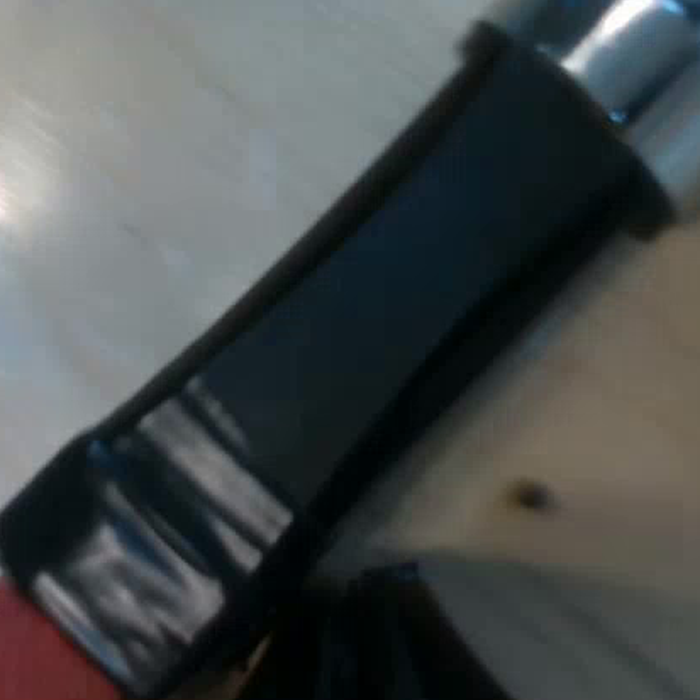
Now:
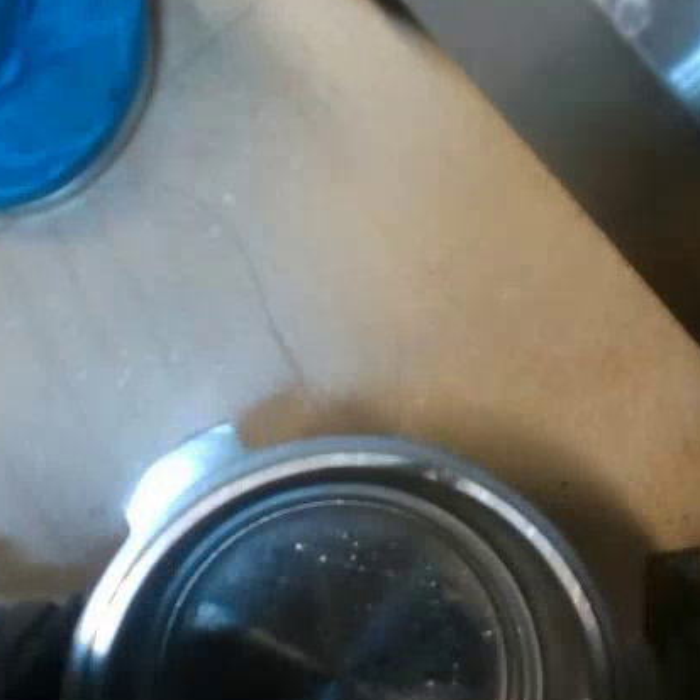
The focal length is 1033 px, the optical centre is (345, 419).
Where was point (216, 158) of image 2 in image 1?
out of view
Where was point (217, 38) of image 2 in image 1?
out of view
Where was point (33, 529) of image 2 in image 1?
out of view
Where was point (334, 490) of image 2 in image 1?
out of view
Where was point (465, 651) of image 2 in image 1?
out of view
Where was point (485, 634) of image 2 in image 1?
out of view
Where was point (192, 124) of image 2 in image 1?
out of view
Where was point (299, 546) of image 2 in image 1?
out of view
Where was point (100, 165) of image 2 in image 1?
out of view
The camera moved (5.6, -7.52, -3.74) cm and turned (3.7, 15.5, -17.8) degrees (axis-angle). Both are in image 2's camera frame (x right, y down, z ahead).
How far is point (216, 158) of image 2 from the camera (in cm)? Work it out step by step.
Match in image 1: out of view, so can't triangulate
Depth by eye ≈ 14.8 cm
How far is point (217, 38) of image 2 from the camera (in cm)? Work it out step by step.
Match in image 1: out of view, so can't triangulate
Depth by eye ≈ 14.7 cm
